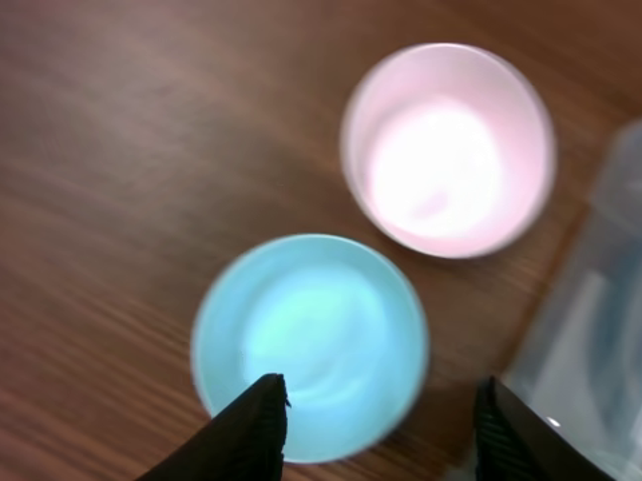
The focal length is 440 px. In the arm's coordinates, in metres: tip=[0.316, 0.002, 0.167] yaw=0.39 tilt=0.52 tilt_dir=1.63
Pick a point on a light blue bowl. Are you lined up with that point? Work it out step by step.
Light blue bowl: pixel (309, 340)
Where the gripper would land: (329, 303)
Gap right in the image ≈ -0.012 m
Gap up in the image ≈ -0.022 m
Image right, in the arm's axes = (cos(yaw), sin(yaw)) = (cos(0.39), sin(0.39)) = (0.925, 0.380)
Image up, in the arm's axes = (-sin(yaw), cos(yaw)) = (-0.380, 0.925)
Move = gap right × image right + gap up × image up = -0.012 × (0.925, 0.380) + (-0.022) × (-0.380, 0.925) = (-0.003, -0.025) m
Goal = tip + move = (0.316, 0.002) + (-0.003, -0.025) = (0.313, -0.023) m
Distance to move = √((-0.003)² + (-0.025)²) = 0.025 m
Lined up (within 0.02 m)? 0.025 ≥ 0.02, so no
